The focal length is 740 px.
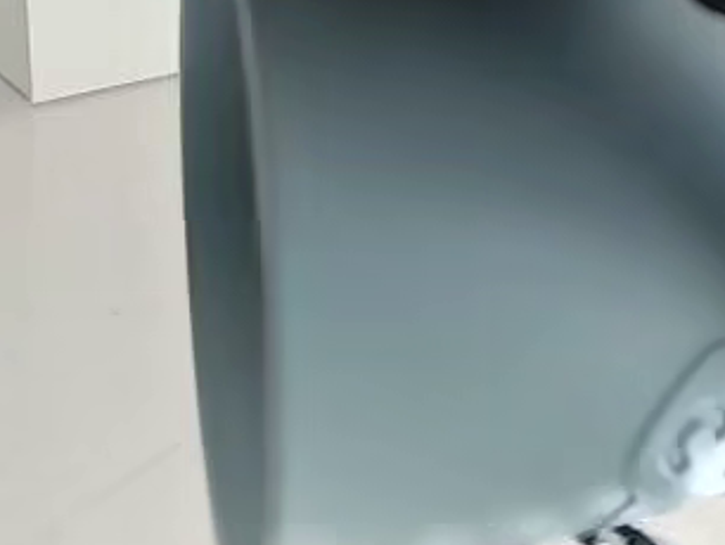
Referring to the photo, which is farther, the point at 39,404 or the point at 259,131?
the point at 39,404

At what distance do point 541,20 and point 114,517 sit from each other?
0.521 meters

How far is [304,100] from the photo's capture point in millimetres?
75

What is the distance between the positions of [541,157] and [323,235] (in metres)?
0.025

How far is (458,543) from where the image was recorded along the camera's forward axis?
0.275ft

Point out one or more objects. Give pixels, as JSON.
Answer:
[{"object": "cup", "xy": [489, 302]}]

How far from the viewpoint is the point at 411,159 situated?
7.6cm

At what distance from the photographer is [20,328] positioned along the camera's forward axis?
24.82 inches

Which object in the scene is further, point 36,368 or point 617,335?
point 36,368

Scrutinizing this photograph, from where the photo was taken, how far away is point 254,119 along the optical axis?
0.243 feet

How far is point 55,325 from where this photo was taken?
2.098 ft

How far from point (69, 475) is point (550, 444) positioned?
1.727ft

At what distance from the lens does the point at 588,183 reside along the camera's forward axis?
7.9 cm

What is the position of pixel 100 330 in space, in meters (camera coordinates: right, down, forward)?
(-0.204, 0.044, 0.644)

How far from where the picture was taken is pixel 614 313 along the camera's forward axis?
8.0 centimetres

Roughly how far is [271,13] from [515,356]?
0.144ft

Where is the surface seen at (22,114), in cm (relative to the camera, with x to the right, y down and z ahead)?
(-35.6, -17.2, 86.3)
